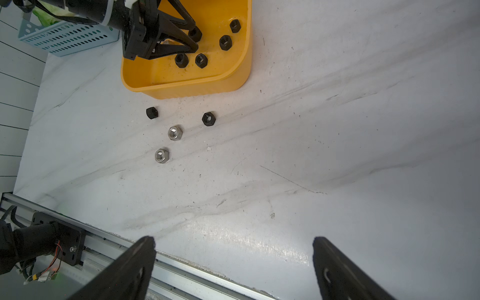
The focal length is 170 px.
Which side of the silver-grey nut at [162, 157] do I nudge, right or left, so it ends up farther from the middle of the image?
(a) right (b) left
a

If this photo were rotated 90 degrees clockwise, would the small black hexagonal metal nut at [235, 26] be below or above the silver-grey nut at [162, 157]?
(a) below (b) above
a

